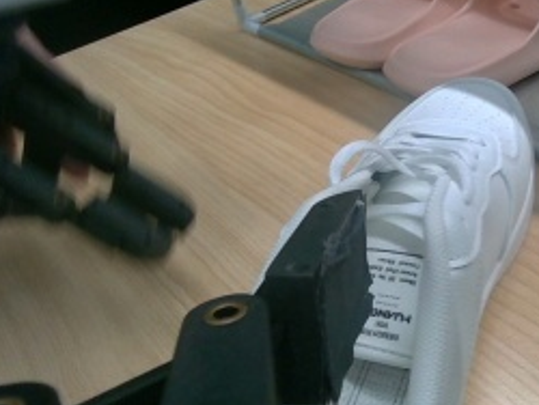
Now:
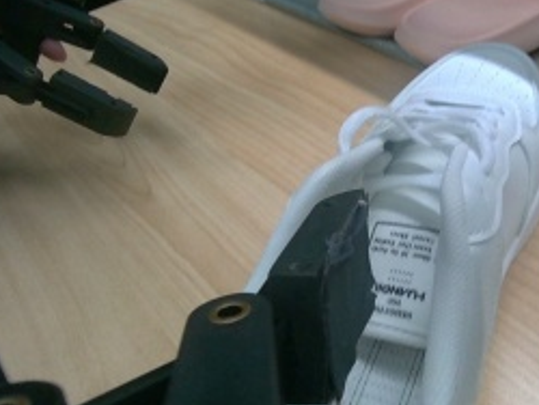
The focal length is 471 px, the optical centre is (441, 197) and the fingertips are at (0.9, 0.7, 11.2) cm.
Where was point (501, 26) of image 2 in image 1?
[484, 60]
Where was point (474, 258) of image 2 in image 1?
[455, 282]
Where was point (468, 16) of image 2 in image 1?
[453, 50]
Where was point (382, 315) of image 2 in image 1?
[371, 337]
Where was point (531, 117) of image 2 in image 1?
[511, 148]
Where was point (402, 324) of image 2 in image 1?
[389, 345]
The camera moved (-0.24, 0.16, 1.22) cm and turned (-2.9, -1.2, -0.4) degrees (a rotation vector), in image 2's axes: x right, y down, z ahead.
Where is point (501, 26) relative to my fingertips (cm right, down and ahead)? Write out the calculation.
Match in image 1: (484, 60)
Lens distortion: small
Without the rotation = (484, 60) rotated by (2.9, 1.2, 0.4) degrees = (496, 34)
Disparity in y = 34 - 26 = 8 px, too small to triangulate
Estimated depth: about 33.4 cm
Right of the camera = (x - centre x) * depth / focal length = (501 - 441) * 33.4 / 471 = 4.3 cm
Down from the camera = (y - centre y) * depth / focal length = (26 - 197) * 33.4 / 471 = -12.1 cm
Offset = (right, down, depth) - fingertips = (4.3, -12.1, 33.4) - (0.9, 0.7, 11.2) = (3.4, -12.8, 22.2) cm
Between the fingers? no
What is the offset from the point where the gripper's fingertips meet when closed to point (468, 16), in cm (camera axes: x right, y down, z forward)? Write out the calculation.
Match in image 1: (453, 50)
Lens distortion: small
Without the rotation = (453, 50) rotated by (2.9, 1.2, 0.4) degrees = (464, 23)
Disparity in y = 23 - 16 = 7 px, too small to triangulate
Estimated depth: about 34.3 cm
Right of the camera = (x - centre x) * depth / focal length = (468 - 441) * 34.3 / 471 = 2.0 cm
Down from the camera = (y - centre y) * depth / focal length = (16 - 197) * 34.3 / 471 = -13.2 cm
Offset = (right, down, depth) - fingertips = (2.0, -13.2, 34.3) - (0.9, 0.7, 11.2) = (1.1, -13.9, 23.1) cm
Between the fingers? no
